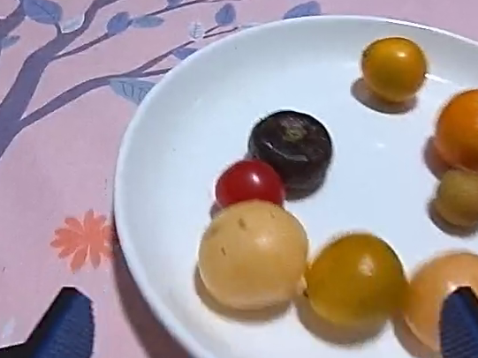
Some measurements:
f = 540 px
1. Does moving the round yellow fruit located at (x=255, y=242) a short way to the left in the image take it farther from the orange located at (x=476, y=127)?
yes
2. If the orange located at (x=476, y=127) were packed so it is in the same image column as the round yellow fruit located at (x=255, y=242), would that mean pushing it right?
no
